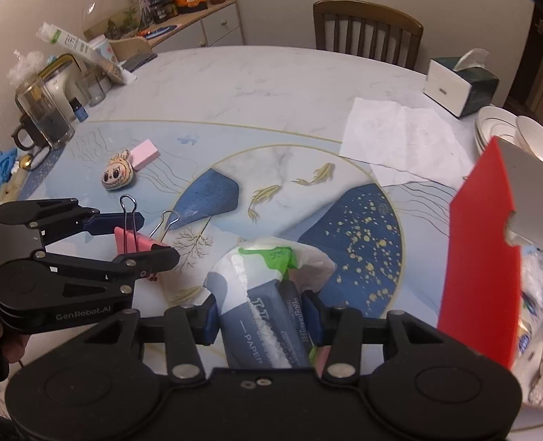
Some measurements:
Question: How much distance separates the camera from pixel (297, 124)?
Answer: 33.7 centimeters

Question: Estimate, in the real 3D scene, the distance from the pink binder clip at (136, 242) to the plush face toy at (117, 174).
Answer: 16.0 centimeters

Question: How far is the worktop at (253, 81) from where the picture was taken?
Answer: 41.7 centimeters

Question: Give me the range from the camera to the red box at (483, 261).
Answer: 14.7 centimeters

Question: Distance of the pink binder clip at (136, 242) from the lens?
Answer: 18.5 centimeters

Question: What distance separates the tissue pack at (260, 303) from the worktop at (253, 81)?
Answer: 42.3 centimeters

Question: Compute the norm of the vector from the red box at (483, 261) to pixel (59, 308).
Answer: 26.5 centimeters

Question: Distance of pixel (297, 124) relative to pixel (152, 47)?
Answer: 61.6 centimeters

